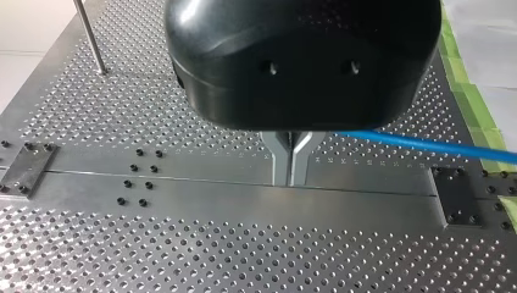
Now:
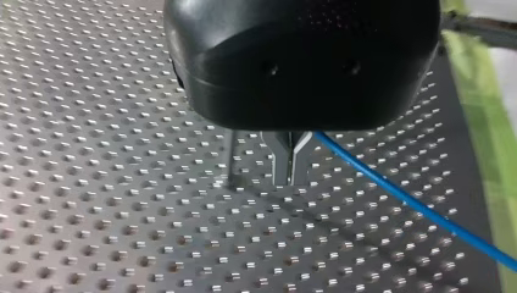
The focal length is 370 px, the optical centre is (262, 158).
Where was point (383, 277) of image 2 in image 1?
out of view
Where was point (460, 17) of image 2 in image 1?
[513, 175]
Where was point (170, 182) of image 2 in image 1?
out of view
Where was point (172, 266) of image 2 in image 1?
out of view
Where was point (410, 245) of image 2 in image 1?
out of view
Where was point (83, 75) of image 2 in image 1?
out of view
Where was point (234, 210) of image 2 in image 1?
out of view
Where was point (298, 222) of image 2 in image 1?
out of view
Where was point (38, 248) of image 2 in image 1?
out of view
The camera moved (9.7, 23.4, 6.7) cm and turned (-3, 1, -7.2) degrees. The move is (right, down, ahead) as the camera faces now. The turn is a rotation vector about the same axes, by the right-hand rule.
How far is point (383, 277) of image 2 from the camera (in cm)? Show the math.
Match in image 1: out of view, so can't triangulate
Depth by eye ≈ 27.4 cm
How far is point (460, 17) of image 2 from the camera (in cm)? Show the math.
Match in image 1: (513, 175)
Lens distortion: small
Corrected for the turn = (513, 175) rotated by (3, -1, 7.2) degrees = (500, 186)
Parallax in y = 186 - 17 = 169 px
Pixels from centre = 186 - 158 = 28 px
Depth = (focal length * move down - pixels from centre * move ahead) / parallax = (370 * 23.4 - 28 * 6.7) / 169 = (8658 - 187.6) / 169 = 8470.4 / 169 = 50.1 cm
